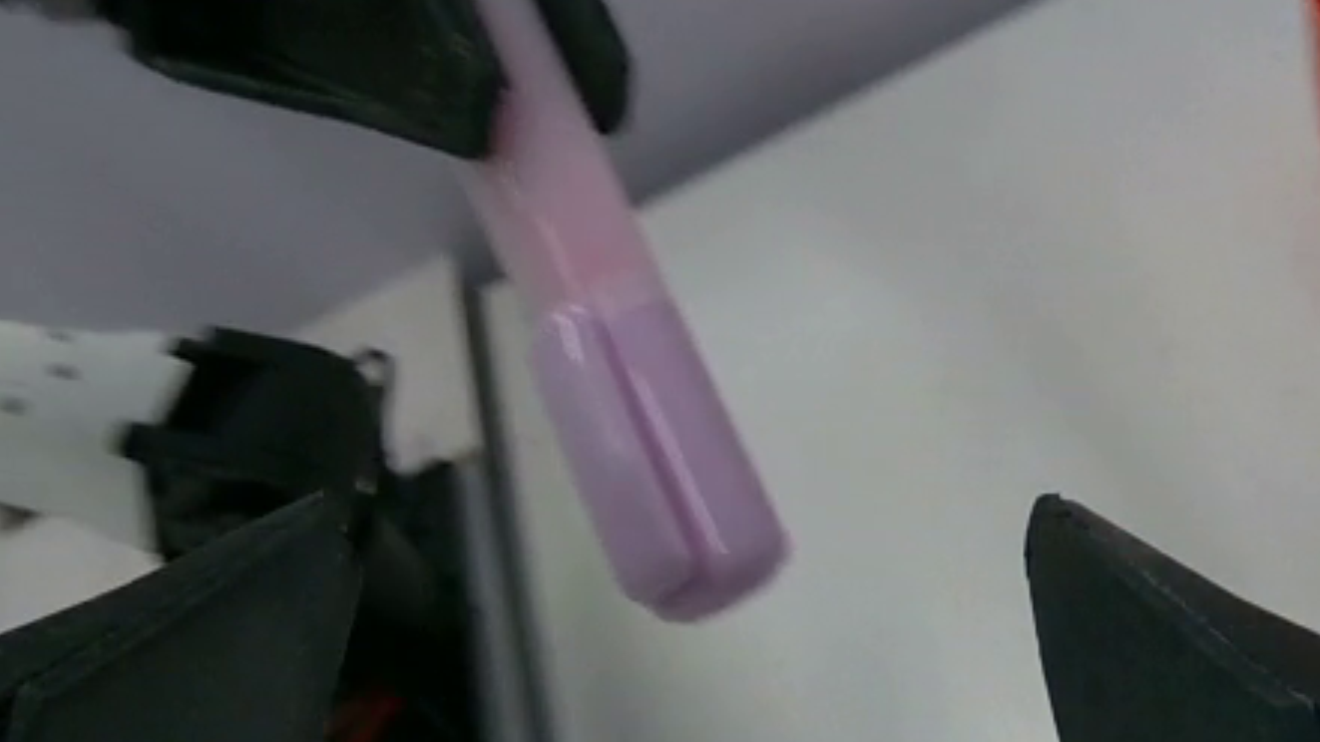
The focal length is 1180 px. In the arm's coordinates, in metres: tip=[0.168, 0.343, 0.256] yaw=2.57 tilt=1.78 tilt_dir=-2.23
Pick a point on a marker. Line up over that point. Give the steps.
Marker: at (618, 357)
Spot straight below the gripper: (686, 528)
Error right in the picture ≈ -0.003 m
Error up in the picture ≈ 0.018 m
Picture right, in the arm's axes = (cos(yaw), sin(yaw)) = (cos(2.57), sin(2.57)) = (-0.841, 0.541)
Picture up, in the arm's axes = (-sin(yaw), cos(yaw)) = (-0.541, -0.841)
Move = error right · picture right + error up · picture up = -0.003 · (-0.841, 0.541) + 0.018 · (-0.541, -0.841) = (-0.007, -0.017) m
Target = tip + move = (0.168, 0.343) + (-0.007, -0.017) = (0.161, 0.326) m
Distance to move = √((-0.007)² + (-0.017)²) = 0.018 m
Lined up before the move (within 0.02 m)? 0.018 < 0.02, so yes
